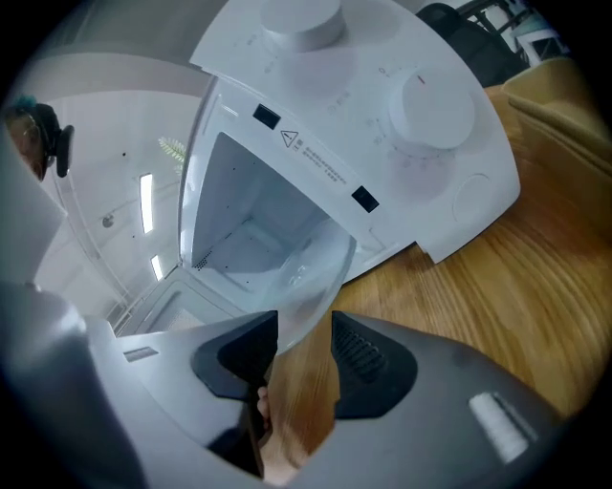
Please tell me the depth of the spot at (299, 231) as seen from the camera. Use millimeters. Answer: 445 millimetres
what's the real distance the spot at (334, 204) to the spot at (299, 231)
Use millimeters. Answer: 332 millimetres
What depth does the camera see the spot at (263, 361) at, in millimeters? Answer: 74 millimetres
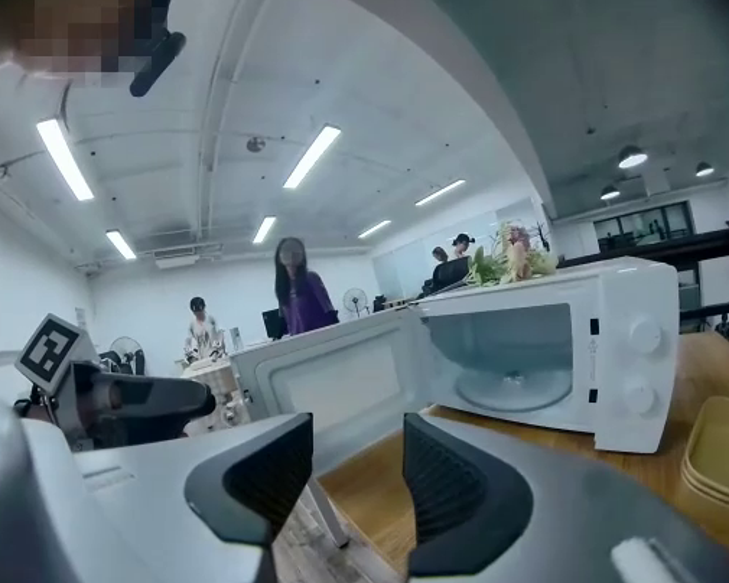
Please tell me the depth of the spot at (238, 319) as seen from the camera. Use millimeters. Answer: 4512 millimetres
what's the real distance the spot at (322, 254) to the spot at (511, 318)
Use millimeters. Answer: 5544 millimetres
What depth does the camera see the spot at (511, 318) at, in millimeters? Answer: 507 millimetres
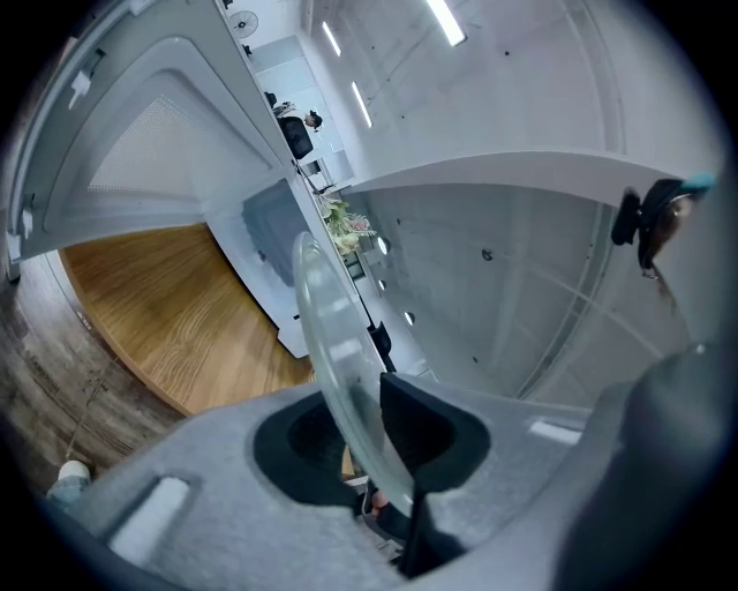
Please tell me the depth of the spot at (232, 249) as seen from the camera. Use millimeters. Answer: 316 millimetres
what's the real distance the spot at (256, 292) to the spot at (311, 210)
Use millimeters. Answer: 229 millimetres
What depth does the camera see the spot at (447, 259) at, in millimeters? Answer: 3339 millimetres
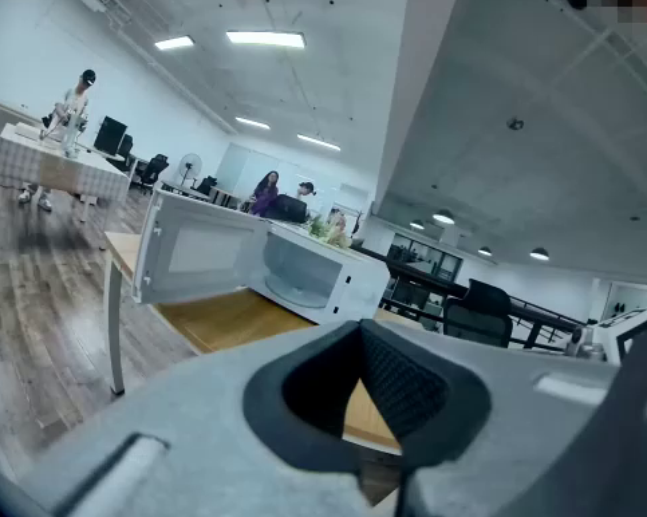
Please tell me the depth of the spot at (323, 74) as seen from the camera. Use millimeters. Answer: 2507 millimetres
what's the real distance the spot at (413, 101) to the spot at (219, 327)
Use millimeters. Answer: 1668 millimetres
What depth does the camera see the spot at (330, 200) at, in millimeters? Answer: 5188 millimetres
